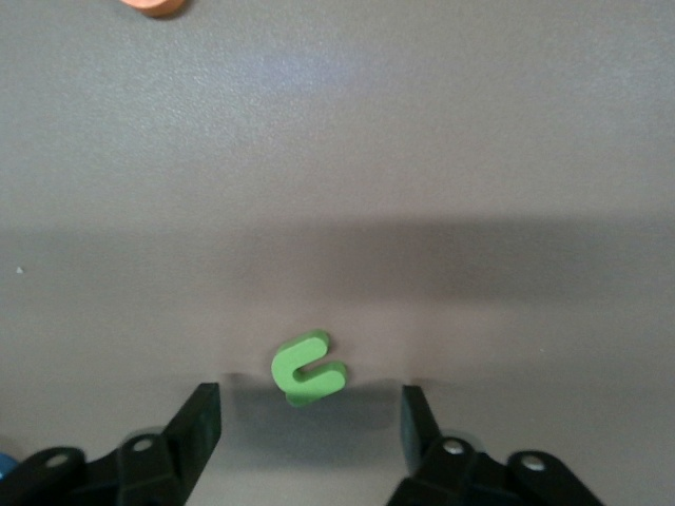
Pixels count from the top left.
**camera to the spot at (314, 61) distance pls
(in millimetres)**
136 millimetres

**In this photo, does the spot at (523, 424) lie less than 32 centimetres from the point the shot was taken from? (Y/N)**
Y

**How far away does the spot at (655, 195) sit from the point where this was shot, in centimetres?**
13.8 centimetres

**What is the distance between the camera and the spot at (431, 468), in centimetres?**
10.1 centimetres

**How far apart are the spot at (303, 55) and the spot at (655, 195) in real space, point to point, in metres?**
0.129 metres

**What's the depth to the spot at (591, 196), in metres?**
0.139 metres

